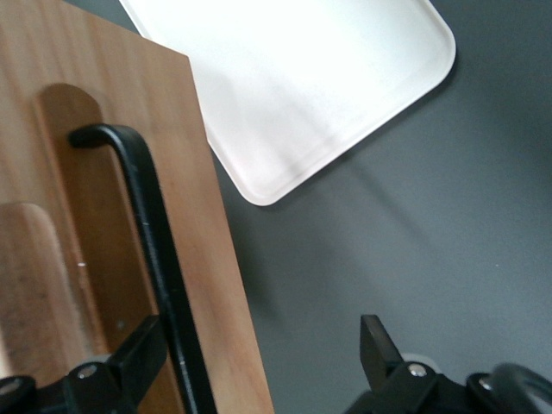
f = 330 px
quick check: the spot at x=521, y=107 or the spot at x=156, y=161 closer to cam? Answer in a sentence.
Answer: The spot at x=156, y=161 is in front.
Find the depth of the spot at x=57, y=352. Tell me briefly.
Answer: Approximately 127mm.
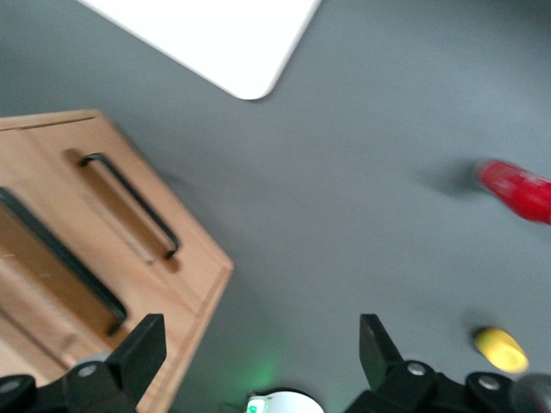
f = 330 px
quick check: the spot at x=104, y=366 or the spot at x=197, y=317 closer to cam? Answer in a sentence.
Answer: The spot at x=104, y=366 is in front.
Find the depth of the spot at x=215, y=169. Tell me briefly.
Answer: Approximately 540mm.
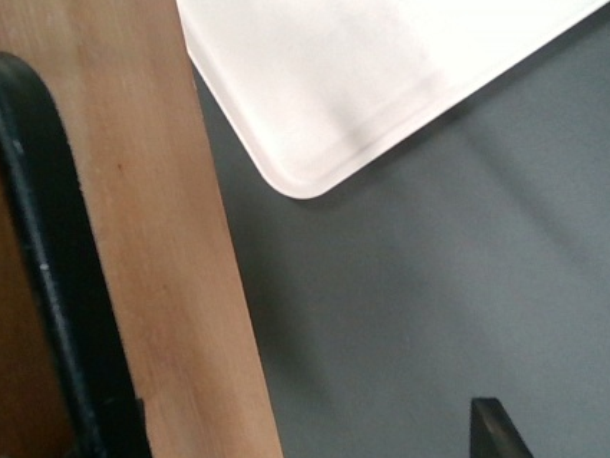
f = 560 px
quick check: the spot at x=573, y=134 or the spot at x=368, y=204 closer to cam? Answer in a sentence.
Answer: The spot at x=573, y=134 is in front.
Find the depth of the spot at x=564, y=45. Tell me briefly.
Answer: Approximately 287mm.
